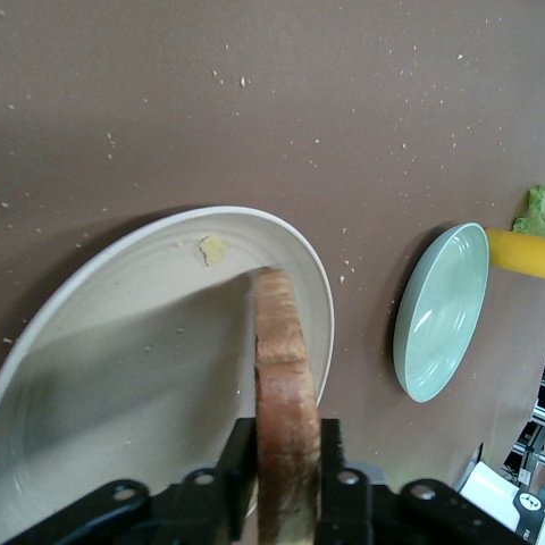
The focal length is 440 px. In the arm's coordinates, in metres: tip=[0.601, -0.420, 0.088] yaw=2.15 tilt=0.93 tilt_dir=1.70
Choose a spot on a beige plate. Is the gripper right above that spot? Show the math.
Beige plate: pixel (120, 376)
Where the gripper would land: (158, 358)
Error right in the picture ≈ -0.020 m
Error up in the picture ≈ 0.002 m
Picture right, in the arm's axes = (cos(yaw), sin(yaw)) = (cos(2.15), sin(2.15)) = (-0.547, 0.837)
Picture up, in the arm's axes = (-sin(yaw), cos(yaw)) = (-0.837, -0.547)
Move = error right * picture right + error up * picture up = -0.020 * (-0.547, 0.837) + 0.002 * (-0.837, -0.547) = (0.009, -0.018) m
Target = tip + move = (0.601, -0.420) + (0.009, -0.018) = (0.610, -0.438) m
Distance to move = sqrt(0.009^2 + (-0.018)^2) = 0.02012 m
Lined up (within 0.02 m)? 0.02012 >= 0.02, so no
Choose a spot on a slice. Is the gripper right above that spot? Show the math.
Slice: pixel (284, 353)
Where the gripper would land: (158, 358)
Error right in the picture ≈ 0.016 m
Error up in the picture ≈ 0.025 m
Picture right, in the arm's axes = (cos(yaw), sin(yaw)) = (cos(2.15), sin(2.15)) = (-0.547, 0.837)
Picture up, in the arm's axes = (-sin(yaw), cos(yaw)) = (-0.837, -0.547)
Move = error right * picture right + error up * picture up = 0.016 * (-0.547, 0.837) + 0.025 * (-0.837, -0.547) = (-0.030, 0.000) m
Target = tip + move = (0.601, -0.420) + (-0.030, 0.000) = (0.571, -0.420) m
Distance to move = sqrt((-0.030)^2 + 0.000^2) = 0.030 m
Lined up (within 0.02 m)? 0.030 >= 0.02, so no
